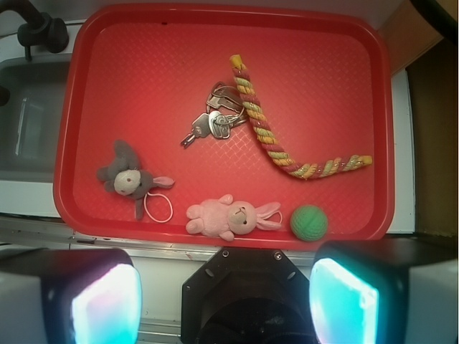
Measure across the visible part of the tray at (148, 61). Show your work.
Real span: about 41.6 cm
Opposite edges: (62, 117), (392, 135)
Span in the image = sqrt((392 - 62)^2 + (135 - 117)^2) = 330 px
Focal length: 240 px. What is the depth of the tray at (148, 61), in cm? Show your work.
Depth = focal length * real span / span in the image = 240 * 41.6 / 330 = 30.3 cm
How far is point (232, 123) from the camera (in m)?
0.293
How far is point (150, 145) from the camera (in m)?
0.300
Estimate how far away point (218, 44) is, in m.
0.309
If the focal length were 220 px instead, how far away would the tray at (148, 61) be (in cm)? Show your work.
Depth = focal length * real span / span in the image = 220 * 41.6 / 330 = 27.7 cm
